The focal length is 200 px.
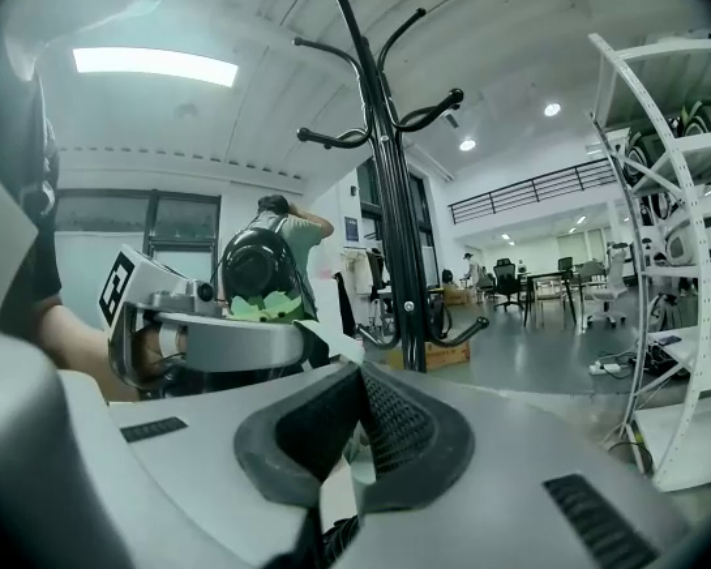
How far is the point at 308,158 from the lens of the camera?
2.359 m

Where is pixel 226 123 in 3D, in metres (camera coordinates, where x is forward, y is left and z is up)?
(1.464, 1.387, 1.667)

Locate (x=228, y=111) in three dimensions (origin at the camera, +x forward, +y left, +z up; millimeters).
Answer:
(1322, 1274, 1674)

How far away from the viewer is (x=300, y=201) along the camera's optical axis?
2993 mm

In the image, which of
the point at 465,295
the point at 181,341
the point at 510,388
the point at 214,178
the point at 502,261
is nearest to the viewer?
the point at 181,341

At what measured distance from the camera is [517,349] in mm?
1817

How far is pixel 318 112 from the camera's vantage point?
1572mm

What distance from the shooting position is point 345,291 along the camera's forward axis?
9.761 feet

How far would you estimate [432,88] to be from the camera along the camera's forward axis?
1195mm

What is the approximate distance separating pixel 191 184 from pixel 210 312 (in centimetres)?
316.2

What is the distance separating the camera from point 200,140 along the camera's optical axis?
1.584m

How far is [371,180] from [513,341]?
439.7cm

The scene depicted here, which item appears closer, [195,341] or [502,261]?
[195,341]

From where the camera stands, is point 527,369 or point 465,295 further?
point 465,295

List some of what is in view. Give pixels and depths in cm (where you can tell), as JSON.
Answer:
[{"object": "white shelf rack", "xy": [705, 144]}, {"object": "black coat stand", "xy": [382, 191], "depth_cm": 26.8}]

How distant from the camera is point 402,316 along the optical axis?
25.6 centimetres

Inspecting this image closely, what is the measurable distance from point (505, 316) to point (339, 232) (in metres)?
3.587

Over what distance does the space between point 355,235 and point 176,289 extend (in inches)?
142.66
